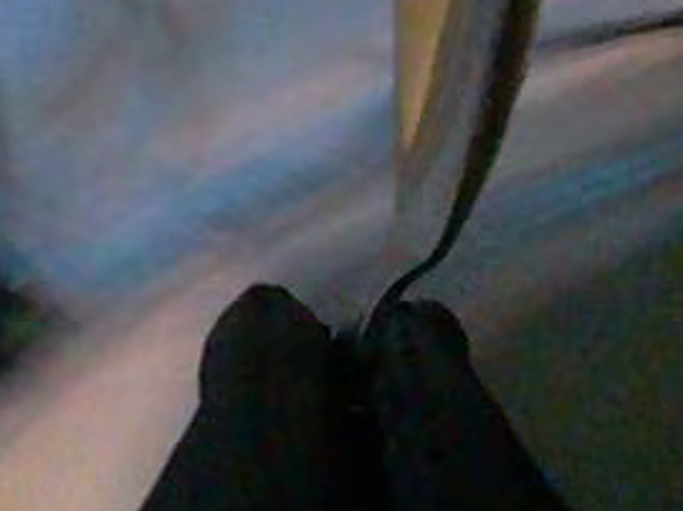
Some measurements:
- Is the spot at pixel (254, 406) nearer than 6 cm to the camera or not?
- No.
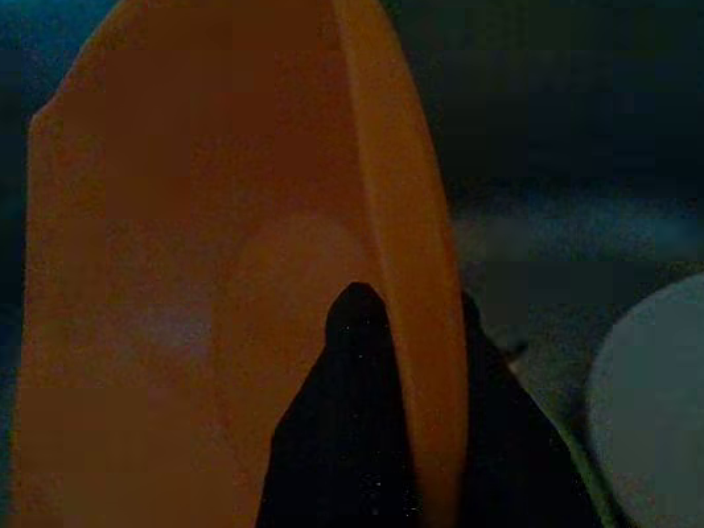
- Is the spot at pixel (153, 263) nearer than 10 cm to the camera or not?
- No.
